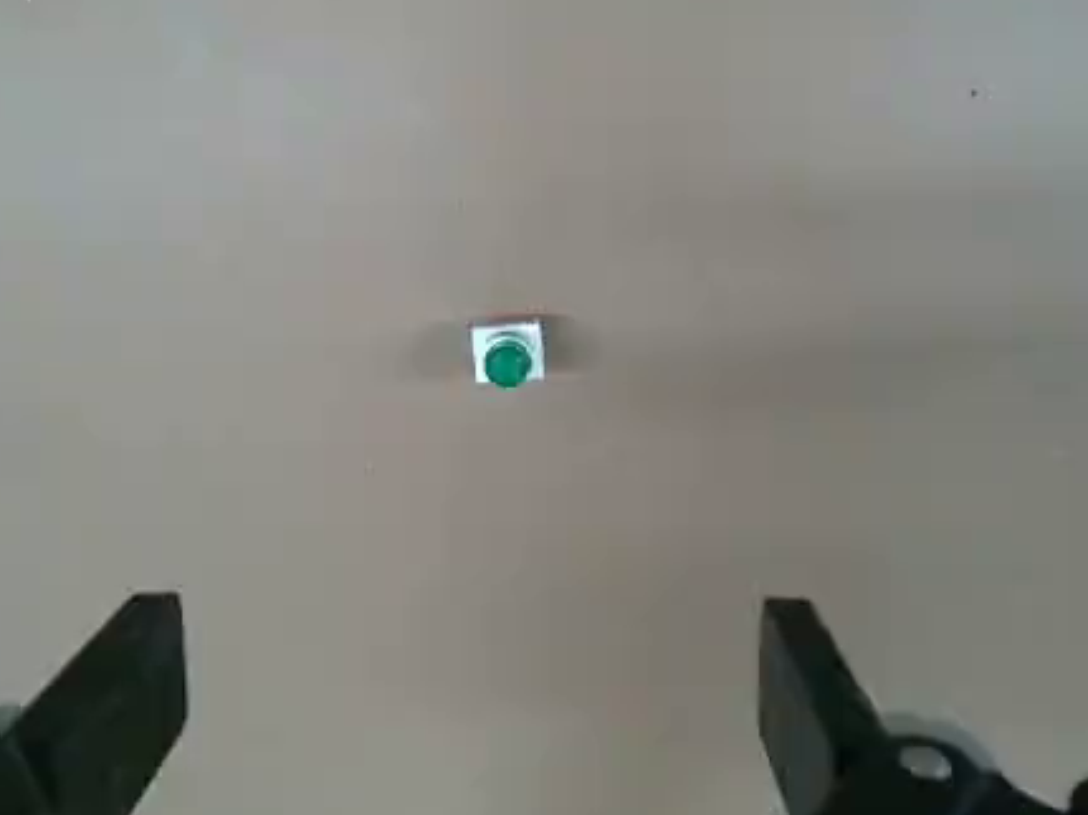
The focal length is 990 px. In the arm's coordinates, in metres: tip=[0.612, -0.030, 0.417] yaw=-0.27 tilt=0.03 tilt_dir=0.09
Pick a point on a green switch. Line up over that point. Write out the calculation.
Green switch: at (504, 358)
Where the gripper would land: (509, 299)
Error right in the picture: about -0.002 m
Error up in the picture: about -0.021 m
Picture right, in the arm's axes = (cos(yaw), sin(yaw)) = (cos(-0.27), sin(-0.27)) = (0.964, -0.267)
Picture up, in the arm's axes = (-sin(yaw), cos(yaw)) = (0.267, 0.964)
Move = error right * picture right + error up * picture up = -0.002 * (0.964, -0.267) + (-0.021) * (0.267, 0.964) = (-0.008, -0.020) m
Target = tip + move = (0.612, -0.030) + (-0.008, -0.020) = (0.604, -0.050) m
Distance to move = sqrt((-0.008)^2 + (-0.020)^2) = 0.022 m
Lined up before moving (within 0.02 m)? 0.022 >= 0.02, so no
